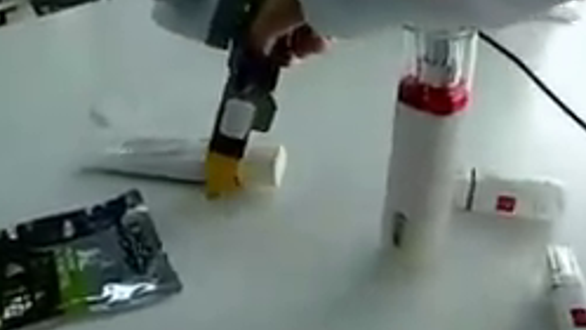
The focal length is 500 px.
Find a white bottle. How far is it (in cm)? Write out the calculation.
Location: (434, 86)
Edges: (394, 140), (457, 148)
Size in the image = √((457 − 394)² + (148 − 140)²) = 64 px
True size ≈ 3.9 cm
Depth = focal length × true size ÷ size in the image = 500 × 3.9 ÷ 64 = 30.5 cm
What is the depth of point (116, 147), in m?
0.466
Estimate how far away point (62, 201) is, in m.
0.392
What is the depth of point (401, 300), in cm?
30.0
